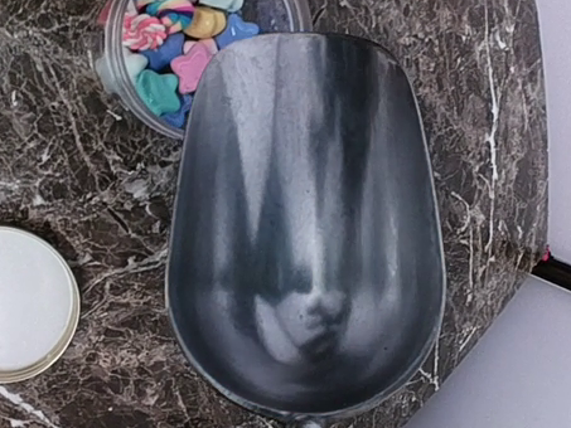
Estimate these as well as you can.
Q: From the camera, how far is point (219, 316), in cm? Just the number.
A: 9.1
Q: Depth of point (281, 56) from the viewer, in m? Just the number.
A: 0.104
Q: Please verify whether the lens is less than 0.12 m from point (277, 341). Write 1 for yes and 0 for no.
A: 1
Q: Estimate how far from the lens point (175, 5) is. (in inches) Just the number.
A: 6.8
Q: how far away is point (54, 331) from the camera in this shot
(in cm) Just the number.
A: 20.0
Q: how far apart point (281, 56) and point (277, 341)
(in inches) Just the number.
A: 2.7
